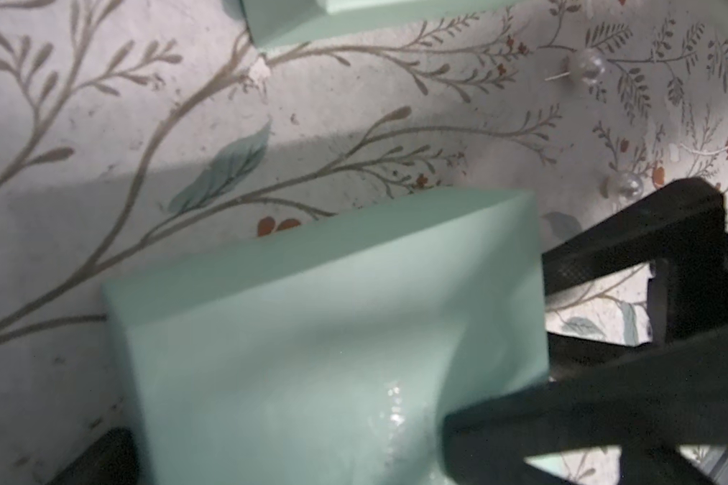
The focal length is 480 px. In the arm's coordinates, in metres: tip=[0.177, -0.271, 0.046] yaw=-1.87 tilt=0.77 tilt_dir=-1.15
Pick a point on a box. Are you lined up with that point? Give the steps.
Box: at (320, 343)
Where the gripper would land if lowered vertically: (297, 394)
Error right in the image ~ -0.015 m (measured in the arm's xy plane; from this camera angle, the point appears right of the landing spot)
Error up in the image ~ 0.024 m
Image right, in the arm's axes = (cos(yaw), sin(yaw)) = (cos(-1.87), sin(-1.87)) = (-0.295, -0.956)
Image up, in the arm's axes = (-sin(yaw), cos(yaw)) = (0.956, -0.295)
Move = error right * image right + error up * image up = -0.015 * (-0.295, -0.956) + 0.024 * (0.956, -0.295) = (0.027, 0.007) m
Goal = tip + move = (0.177, -0.271) + (0.027, 0.007) = (0.204, -0.264) m
Length of the move = sqrt(0.027**2 + 0.007**2) = 0.028 m
Lined up (within 0.02 m)? 0.028 >= 0.02, so no
